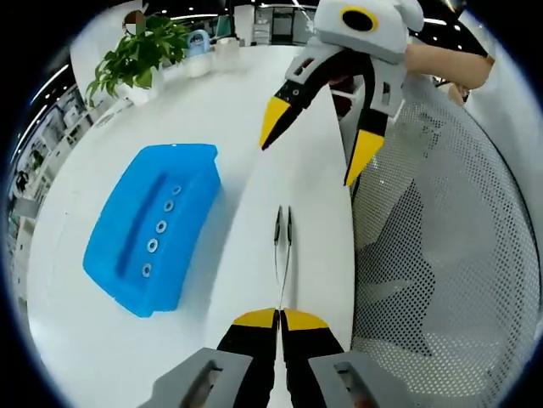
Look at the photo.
[request] what depth is pixel x=249, y=303 at
Use inches. A rough figure will do.
[reply] 6
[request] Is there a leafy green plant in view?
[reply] Yes, there is a leafy green plant near the back of the table.
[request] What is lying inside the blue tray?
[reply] Four small metal rings that look like washers or nuts are in the blue tray.
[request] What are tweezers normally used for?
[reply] They are used for picking up and holding small objects.
[request] Let me know the depth of the tweezers seen at x=277, y=235. Use inches. A rough figure will do.
[reply] 7
